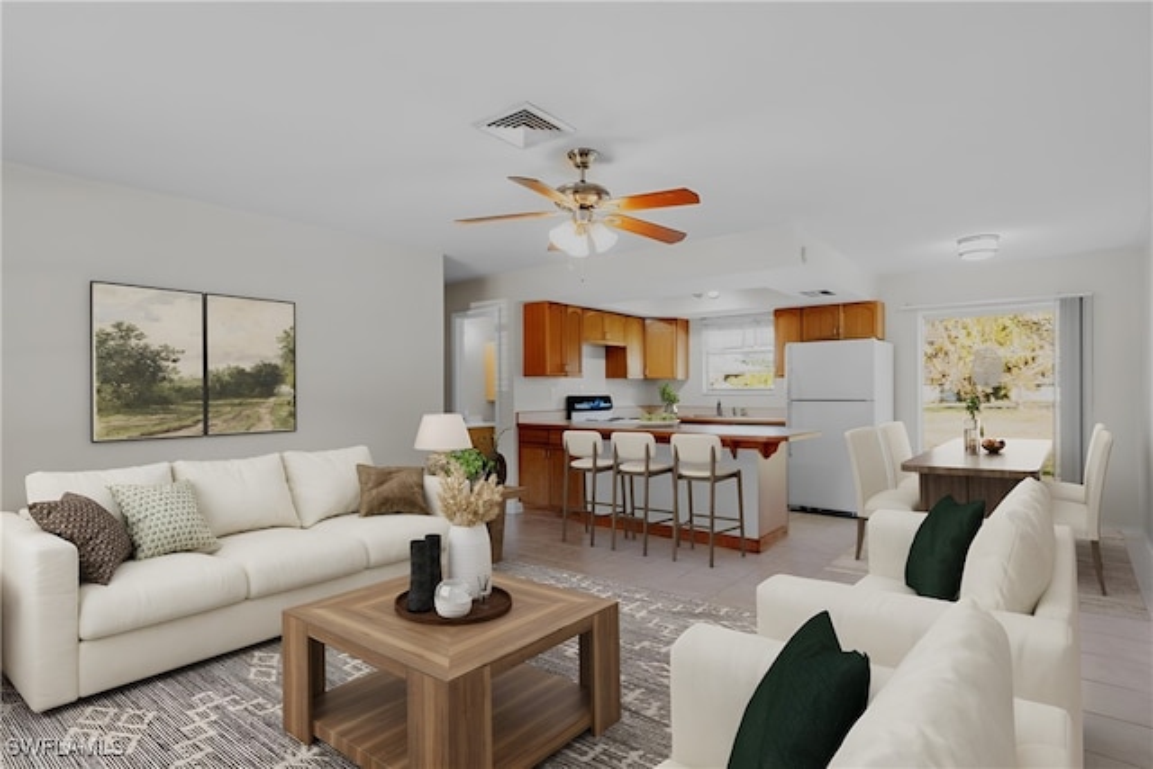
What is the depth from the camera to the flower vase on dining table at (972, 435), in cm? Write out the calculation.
Edge pixels: (972, 415), (972, 455)
Real size across the view ≈ 28.7 cm
Apparent size = 455 - 415 = 40 px
Focal length ≈ 650 px
Depth = focal length * real size / apparent size = 650 * 28.7 / 40 = 466.4 cm
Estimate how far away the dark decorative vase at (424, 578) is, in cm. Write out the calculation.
Edge pixels: (427, 534), (423, 613)
Real size across the view ≈ 28.6 cm
Apparent size = sqrt((427 - 423)^2 + (613 - 534)^2) = 79 px
Depth = focal length * real size / apparent size = 650 * 28.6 / 79 = 235.3 cm
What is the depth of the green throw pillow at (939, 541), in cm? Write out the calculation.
Edge pixels: (953, 498), (921, 596)
Real size across the view ≈ 34.4 cm
Apparent size = sqrt((953 - 921)^2 + (596 - 498)^2) = 103 px
Depth = focal length * real size / apparent size = 650 * 34.4 / 103 = 217.1 cm
